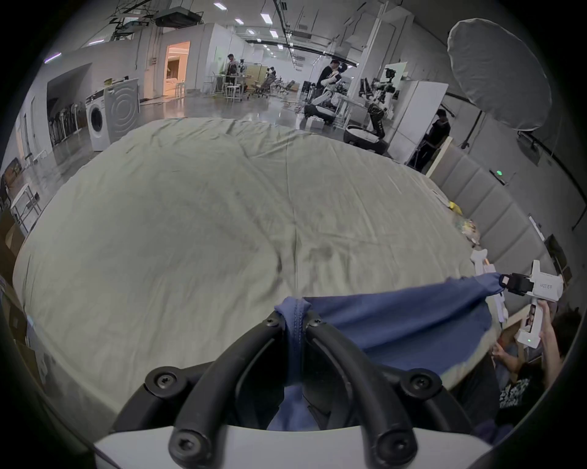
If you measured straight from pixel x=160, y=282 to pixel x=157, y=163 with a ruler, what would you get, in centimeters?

It comes to 39.3 cm.

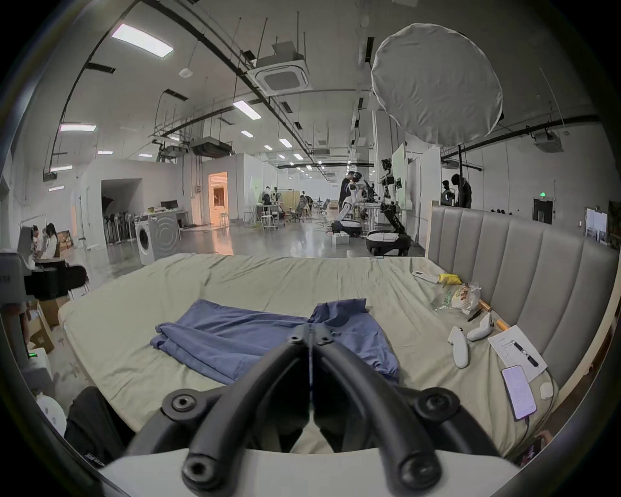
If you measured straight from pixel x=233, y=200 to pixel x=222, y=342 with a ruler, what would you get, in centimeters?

It comes to 764.7 cm.

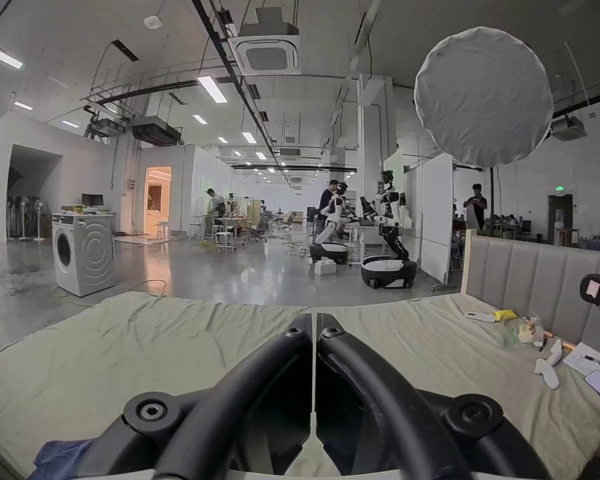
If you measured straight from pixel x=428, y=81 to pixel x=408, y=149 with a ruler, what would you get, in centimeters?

It comes to 640.0 cm.

